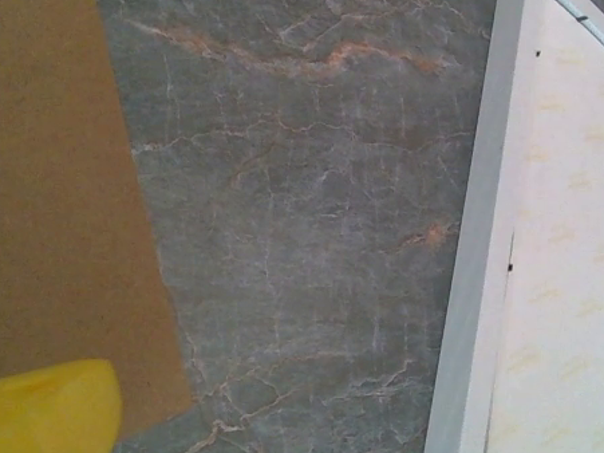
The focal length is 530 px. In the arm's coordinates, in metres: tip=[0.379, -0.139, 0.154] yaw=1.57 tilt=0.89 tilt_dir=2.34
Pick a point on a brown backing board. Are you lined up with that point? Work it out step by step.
Brown backing board: pixel (52, 272)
Where the gripper would land if lowered straight down: (138, 320)
Gap right in the picture ≈ -0.029 m
Gap up in the picture ≈ 0.018 m
Picture right, in the arm's axes = (cos(yaw), sin(yaw)) = (cos(1.57), sin(1.57)) = (0.001, 1.000)
Picture up, in the arm's axes = (-sin(yaw), cos(yaw)) = (-1.000, 0.001)
Move = gap right × picture right + gap up × picture up = -0.029 × (0.001, 1.000) + 0.018 × (-1.000, 0.001) = (-0.018, -0.029) m
Target = tip + move = (0.379, -0.139) + (-0.018, -0.029) = (0.361, -0.168) m
Length of the move = √((-0.018)² + (-0.029)²) = 0.034 m
Lined up (within 0.02 m)? 0.034 ≥ 0.02, so no
